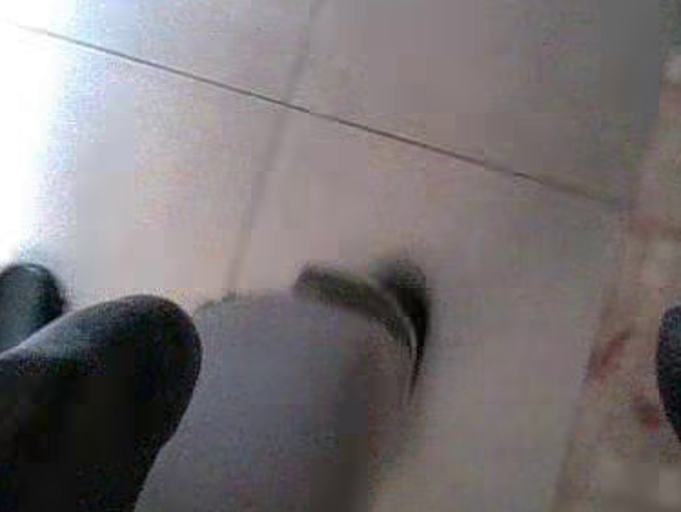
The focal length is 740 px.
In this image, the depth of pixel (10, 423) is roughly 3 inches.
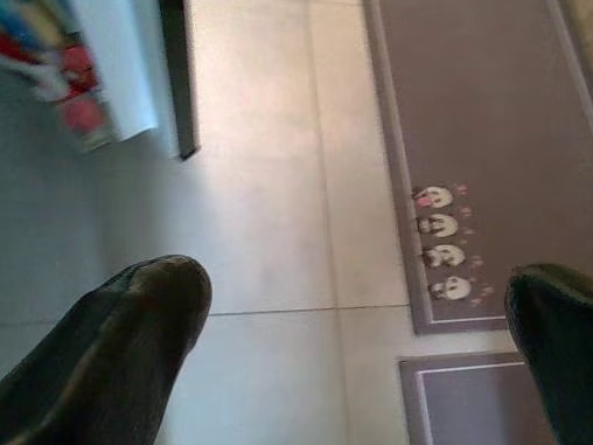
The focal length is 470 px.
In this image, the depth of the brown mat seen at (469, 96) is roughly 34 inches.
